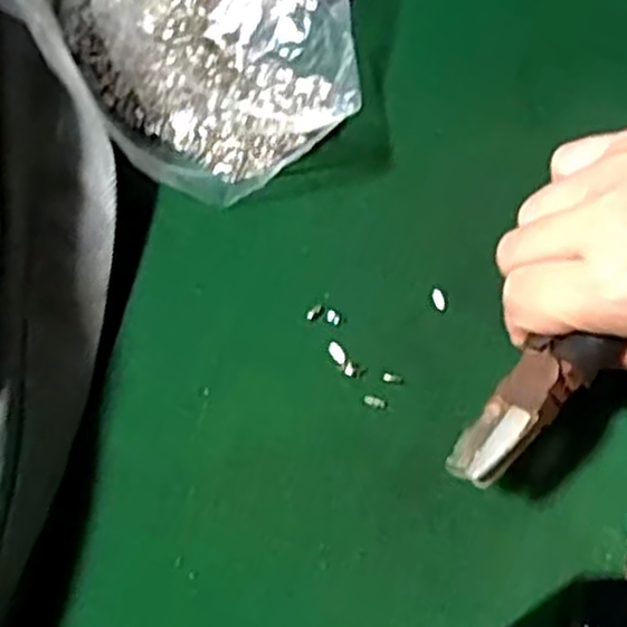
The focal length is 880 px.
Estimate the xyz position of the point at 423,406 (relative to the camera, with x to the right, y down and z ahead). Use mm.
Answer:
(37, 31, 293)

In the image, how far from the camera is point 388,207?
0.313m

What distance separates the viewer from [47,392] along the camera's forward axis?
0.944 feet

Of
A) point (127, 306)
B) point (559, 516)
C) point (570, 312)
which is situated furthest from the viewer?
point (127, 306)

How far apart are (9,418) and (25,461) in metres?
0.015

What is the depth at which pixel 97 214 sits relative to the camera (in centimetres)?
30.5

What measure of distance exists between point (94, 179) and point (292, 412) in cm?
10.4

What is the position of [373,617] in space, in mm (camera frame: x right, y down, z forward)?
(19, 95, 275)

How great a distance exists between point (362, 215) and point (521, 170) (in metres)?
0.060

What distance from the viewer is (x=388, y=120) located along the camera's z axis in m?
0.322

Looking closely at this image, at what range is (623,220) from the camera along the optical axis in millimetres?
240

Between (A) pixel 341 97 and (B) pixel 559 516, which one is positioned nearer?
(B) pixel 559 516

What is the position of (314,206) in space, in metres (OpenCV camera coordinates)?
(0.001, -0.039, 0.315)

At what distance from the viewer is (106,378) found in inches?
12.00

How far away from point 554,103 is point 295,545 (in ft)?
0.599

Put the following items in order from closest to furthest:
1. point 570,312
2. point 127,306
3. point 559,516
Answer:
point 570,312 → point 559,516 → point 127,306

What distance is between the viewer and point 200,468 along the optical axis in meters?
0.293

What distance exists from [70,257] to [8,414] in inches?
2.21

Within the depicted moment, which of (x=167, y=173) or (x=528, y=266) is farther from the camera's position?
(x=167, y=173)

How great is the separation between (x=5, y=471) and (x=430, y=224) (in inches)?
6.29

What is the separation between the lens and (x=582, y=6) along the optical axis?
0.328m

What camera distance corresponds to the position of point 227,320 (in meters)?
0.304

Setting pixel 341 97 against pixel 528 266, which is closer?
pixel 528 266
